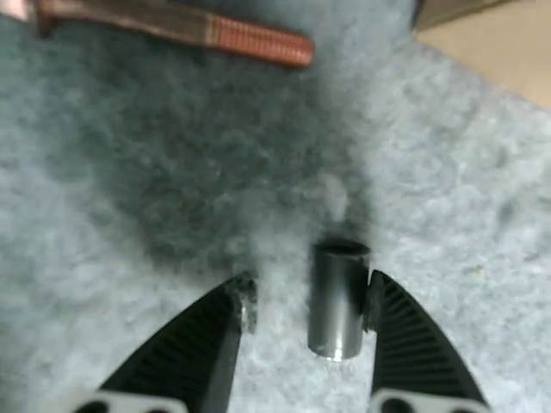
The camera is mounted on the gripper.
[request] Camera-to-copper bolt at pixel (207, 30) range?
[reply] 9.7 cm.
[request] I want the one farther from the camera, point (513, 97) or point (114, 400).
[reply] Point (513, 97).
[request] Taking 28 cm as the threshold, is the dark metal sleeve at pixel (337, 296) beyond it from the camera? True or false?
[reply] False.
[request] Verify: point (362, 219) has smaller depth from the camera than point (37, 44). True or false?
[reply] False.
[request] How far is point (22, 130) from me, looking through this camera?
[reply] 9.7 cm.
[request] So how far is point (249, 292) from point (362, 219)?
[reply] 4.6 cm.
